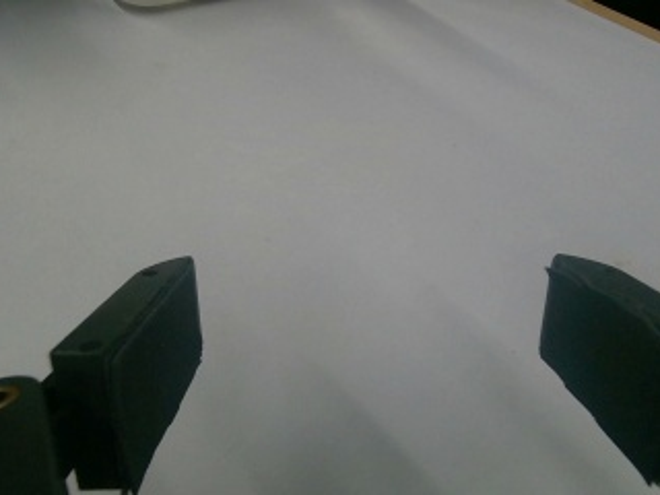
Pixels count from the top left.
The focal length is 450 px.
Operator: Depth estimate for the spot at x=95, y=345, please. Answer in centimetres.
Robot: 6.4
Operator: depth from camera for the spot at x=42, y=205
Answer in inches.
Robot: 6.7
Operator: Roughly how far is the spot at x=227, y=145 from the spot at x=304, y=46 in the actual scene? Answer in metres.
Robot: 0.105
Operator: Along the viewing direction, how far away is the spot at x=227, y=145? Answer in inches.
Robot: 8.1
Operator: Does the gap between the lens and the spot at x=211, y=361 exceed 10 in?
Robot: no
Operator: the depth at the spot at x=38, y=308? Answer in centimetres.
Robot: 14.4
